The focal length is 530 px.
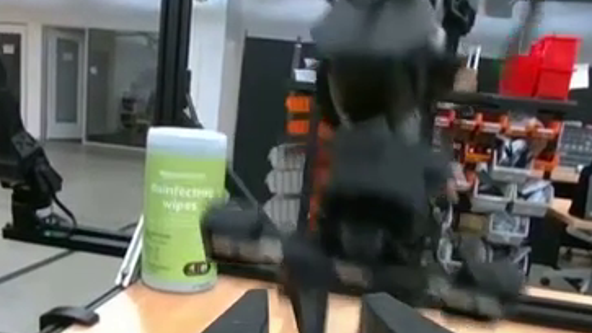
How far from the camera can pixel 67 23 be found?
5180 mm

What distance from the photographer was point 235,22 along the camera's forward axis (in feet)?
16.650

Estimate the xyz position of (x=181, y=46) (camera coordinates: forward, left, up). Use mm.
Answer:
(760, 163, 168)

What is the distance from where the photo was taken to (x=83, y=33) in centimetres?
520.5

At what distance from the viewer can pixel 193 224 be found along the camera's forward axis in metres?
0.673

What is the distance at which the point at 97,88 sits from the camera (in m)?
5.259

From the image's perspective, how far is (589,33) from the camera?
14.106ft

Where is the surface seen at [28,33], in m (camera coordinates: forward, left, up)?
(5.134, 2.623, 1.298)

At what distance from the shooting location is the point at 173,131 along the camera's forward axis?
0.664 m

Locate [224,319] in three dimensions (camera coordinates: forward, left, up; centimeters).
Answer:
(8.8, 1.2, -2.6)

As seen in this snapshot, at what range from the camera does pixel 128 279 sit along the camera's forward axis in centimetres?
69.8

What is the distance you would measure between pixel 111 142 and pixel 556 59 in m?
4.135

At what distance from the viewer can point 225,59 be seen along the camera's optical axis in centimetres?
509.1

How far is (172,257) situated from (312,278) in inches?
16.81
